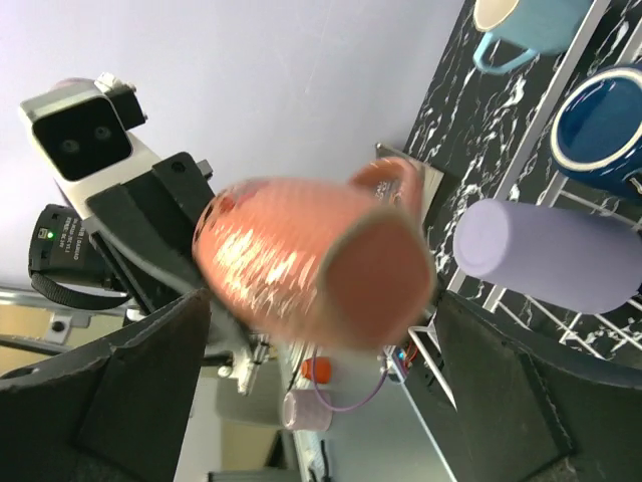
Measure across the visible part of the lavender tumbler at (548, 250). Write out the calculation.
Physical size ≈ 7.2 cm
Edges: (539, 300), (557, 209)
Size in pixels = √((557 - 539)² + (300 - 209)²) = 93 px
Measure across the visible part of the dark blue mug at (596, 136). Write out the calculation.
Physical size ≈ 7.9 cm
Edges: (596, 74), (596, 187)
Size in pixels = 187 - 74 = 113 px
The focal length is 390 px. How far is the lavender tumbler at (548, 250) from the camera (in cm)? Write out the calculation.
Distance from the camera = focal length · physical size / size in pixels = 390 · 7.2 / 93 = 30.2 cm
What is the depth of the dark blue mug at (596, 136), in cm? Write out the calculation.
Distance from the camera = focal length · physical size / size in pixels = 390 · 7.9 / 113 = 27.3 cm
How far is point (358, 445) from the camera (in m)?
0.731
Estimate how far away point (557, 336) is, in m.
0.408
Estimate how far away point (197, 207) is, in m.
0.213
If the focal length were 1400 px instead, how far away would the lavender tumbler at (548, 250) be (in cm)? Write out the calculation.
Distance from the camera = focal length · physical size / size in pixels = 1400 · 7.2 / 93 = 108.4 cm
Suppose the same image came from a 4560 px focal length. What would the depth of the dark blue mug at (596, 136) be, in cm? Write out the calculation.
Distance from the camera = focal length · physical size / size in pixels = 4560 · 7.9 / 113 = 318.8 cm
